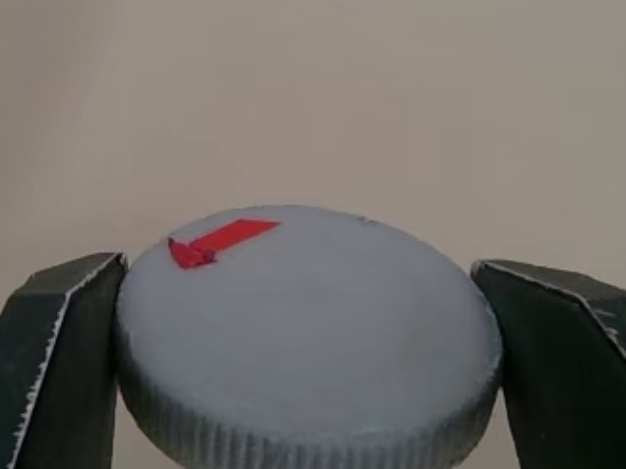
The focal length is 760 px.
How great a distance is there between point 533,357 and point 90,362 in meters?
0.050

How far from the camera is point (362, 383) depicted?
0.269 ft

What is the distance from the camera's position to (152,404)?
0.082 m

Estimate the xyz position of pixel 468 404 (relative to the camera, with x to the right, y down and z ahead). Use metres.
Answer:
(0.016, 0.018, 0.082)

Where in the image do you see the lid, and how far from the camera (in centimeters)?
[309,347], 8.6 centimeters

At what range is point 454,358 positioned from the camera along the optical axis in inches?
3.44

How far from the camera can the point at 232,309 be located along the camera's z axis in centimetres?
9.0

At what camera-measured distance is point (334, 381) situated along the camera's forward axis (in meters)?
0.082

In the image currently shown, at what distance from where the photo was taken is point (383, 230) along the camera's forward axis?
0.353 ft

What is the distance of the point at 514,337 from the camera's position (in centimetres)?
9.5

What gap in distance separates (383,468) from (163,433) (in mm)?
23

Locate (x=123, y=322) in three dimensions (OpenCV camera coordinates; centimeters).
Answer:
(-2.3, 1.0, 8.9)

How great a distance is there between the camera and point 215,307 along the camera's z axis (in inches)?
3.56

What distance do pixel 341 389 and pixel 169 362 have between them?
0.062ft

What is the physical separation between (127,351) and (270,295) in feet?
0.060
